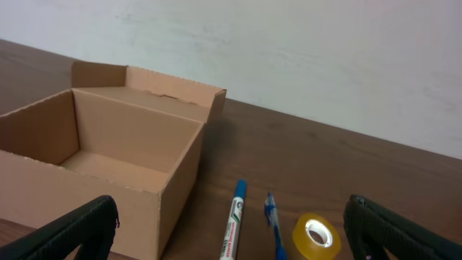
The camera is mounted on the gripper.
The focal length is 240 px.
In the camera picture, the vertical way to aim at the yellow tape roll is down.
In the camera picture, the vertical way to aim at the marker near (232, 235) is down.
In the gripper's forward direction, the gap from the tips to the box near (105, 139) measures 228 mm.
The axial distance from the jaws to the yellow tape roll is 117 mm.
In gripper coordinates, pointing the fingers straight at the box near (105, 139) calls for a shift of 181 mm left and 83 mm down.
